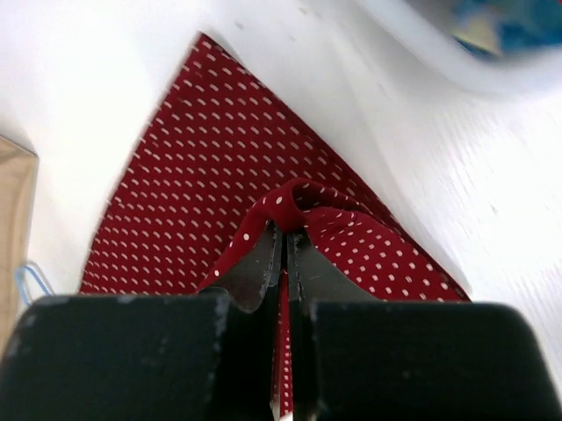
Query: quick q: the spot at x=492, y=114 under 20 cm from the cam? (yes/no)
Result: No.
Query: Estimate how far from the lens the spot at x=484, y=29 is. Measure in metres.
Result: Looks like 0.245 m.
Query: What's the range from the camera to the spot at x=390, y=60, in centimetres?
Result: Maybe 27.6 cm.
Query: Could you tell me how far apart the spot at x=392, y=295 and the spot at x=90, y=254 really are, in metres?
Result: ~0.334 m
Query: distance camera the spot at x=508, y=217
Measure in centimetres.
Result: About 25.9 cm.
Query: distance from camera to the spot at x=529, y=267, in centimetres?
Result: It's 25.7 cm away.
